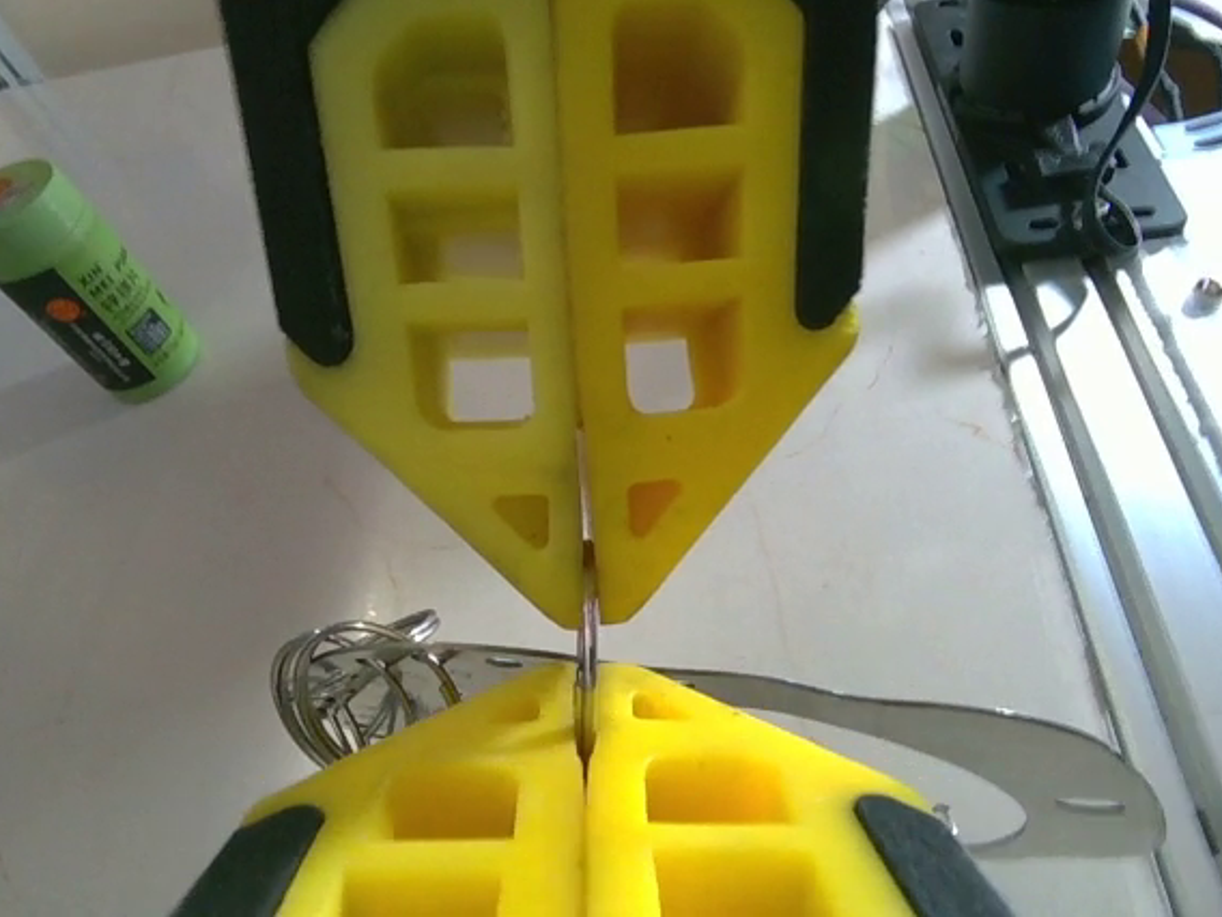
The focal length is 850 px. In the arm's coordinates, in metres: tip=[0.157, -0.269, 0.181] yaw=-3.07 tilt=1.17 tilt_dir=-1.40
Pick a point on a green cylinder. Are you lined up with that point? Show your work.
Green cylinder: pixel (22, 222)
Going straight down, the gripper lands at: (589, 714)
Error right in the picture ~ -0.239 m
Error up in the picture ~ 0.233 m
Picture right, in the arm's axes = (cos(yaw), sin(yaw)) = (cos(-3.07), sin(-3.07)) = (-0.997, -0.072)
Picture up, in the arm's axes = (-sin(yaw), cos(yaw)) = (0.072, -0.997)
Move = error right * picture right + error up * picture up = -0.239 * (-0.997, -0.072) + 0.233 * (0.072, -0.997) = (0.255, -0.215) m
New position = tip + move = (0.157, -0.269) + (0.255, -0.215) = (0.412, -0.484) m
Distance to move = sqrt(0.255**2 + (-0.215)**2) = 0.334 m
Lined up (within 0.02 m)? 0.334 >= 0.02, so no
